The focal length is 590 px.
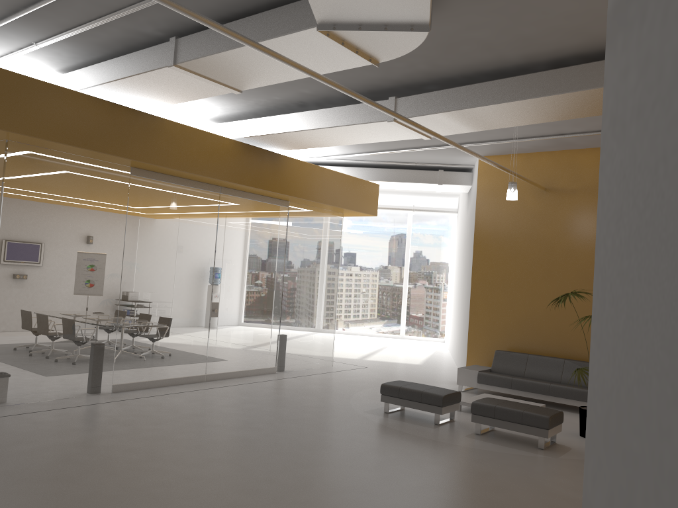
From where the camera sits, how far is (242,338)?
1042cm

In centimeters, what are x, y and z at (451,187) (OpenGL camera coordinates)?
(254, 151, -1328)

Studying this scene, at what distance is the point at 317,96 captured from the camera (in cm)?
860

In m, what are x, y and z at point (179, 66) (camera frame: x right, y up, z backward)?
(-1.78, 2.10, -6.56)

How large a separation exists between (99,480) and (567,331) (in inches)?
323

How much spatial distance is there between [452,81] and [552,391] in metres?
5.22

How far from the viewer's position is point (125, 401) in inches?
315

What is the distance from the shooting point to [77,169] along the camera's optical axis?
793 cm

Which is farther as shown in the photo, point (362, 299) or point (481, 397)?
point (362, 299)

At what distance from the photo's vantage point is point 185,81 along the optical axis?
708 cm

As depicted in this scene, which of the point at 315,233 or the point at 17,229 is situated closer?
the point at 17,229

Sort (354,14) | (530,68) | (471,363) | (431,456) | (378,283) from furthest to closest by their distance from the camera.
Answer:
(378,283) → (471,363) → (530,68) → (431,456) → (354,14)

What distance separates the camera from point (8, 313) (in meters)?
7.28

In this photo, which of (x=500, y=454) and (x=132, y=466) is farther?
(x=500, y=454)

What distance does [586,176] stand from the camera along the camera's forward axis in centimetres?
1045

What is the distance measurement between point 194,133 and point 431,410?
5.29 m

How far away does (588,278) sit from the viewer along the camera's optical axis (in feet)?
33.8

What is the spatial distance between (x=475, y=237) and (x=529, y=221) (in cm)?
110

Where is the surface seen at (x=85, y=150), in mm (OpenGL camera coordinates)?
(-3269, 1334, -7560)

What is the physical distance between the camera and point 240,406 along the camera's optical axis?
816cm

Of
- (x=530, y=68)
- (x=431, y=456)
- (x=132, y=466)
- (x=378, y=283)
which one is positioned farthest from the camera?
(x=378, y=283)

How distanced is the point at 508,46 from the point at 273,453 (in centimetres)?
501

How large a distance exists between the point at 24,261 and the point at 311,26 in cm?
479
